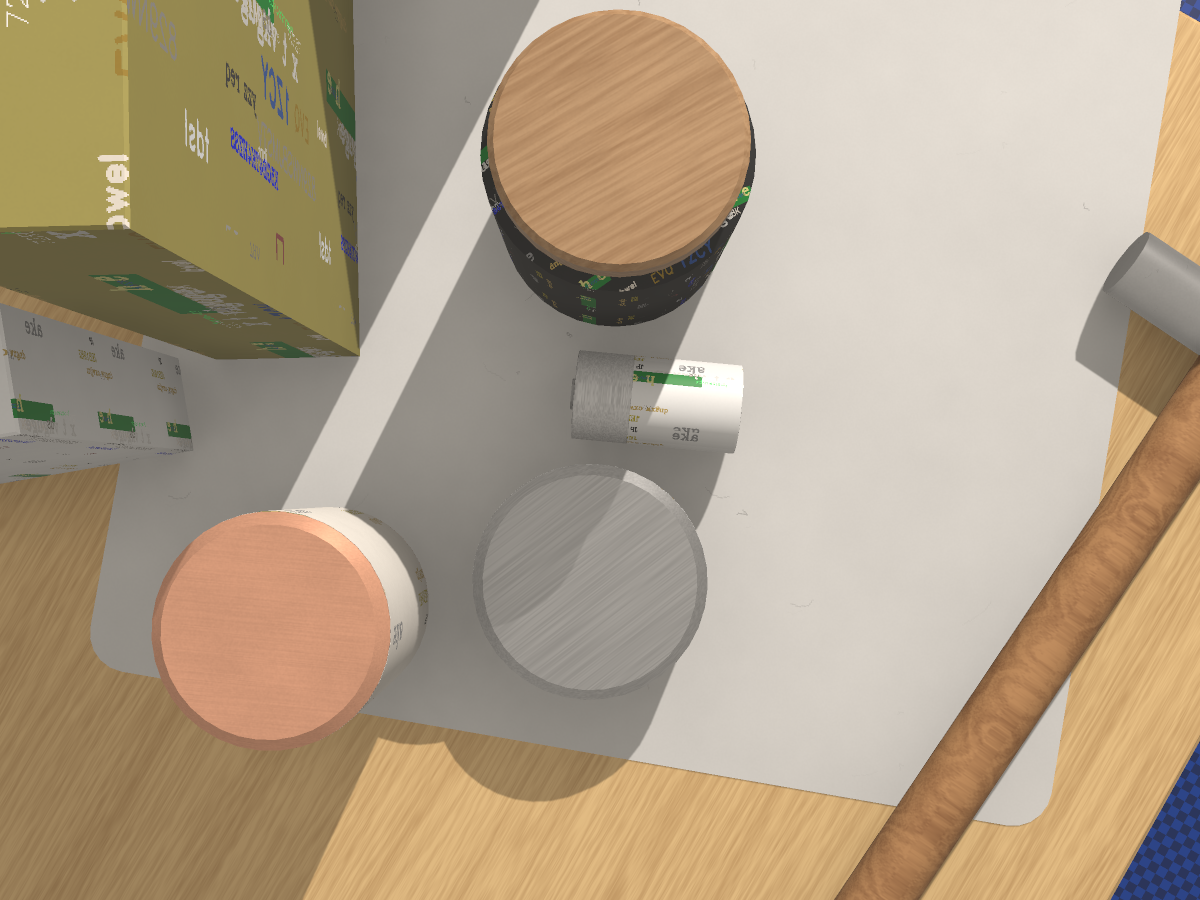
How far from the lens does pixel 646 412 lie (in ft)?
1.732

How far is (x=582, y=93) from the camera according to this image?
43.8cm

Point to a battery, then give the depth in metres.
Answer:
(656, 401), 0.527 metres

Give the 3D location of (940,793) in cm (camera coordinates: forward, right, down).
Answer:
(53.2, 12.4, 12.5)

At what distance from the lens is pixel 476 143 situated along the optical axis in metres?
0.563

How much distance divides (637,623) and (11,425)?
227mm

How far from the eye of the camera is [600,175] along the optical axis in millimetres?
437

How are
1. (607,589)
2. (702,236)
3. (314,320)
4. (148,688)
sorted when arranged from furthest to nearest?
(148,688) > (607,589) > (314,320) > (702,236)

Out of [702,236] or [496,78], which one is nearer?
[702,236]

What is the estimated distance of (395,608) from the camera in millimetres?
466

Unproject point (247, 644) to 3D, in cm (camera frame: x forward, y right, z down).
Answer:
(44.8, -10.8, 6.0)

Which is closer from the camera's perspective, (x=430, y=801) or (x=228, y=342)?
(x=228, y=342)

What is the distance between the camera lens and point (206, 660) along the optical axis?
44.8cm

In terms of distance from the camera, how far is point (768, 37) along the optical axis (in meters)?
0.564

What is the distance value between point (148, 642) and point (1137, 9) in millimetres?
451

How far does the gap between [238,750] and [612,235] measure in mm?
258

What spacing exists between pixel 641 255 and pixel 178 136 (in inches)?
6.17

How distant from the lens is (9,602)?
0.558 metres
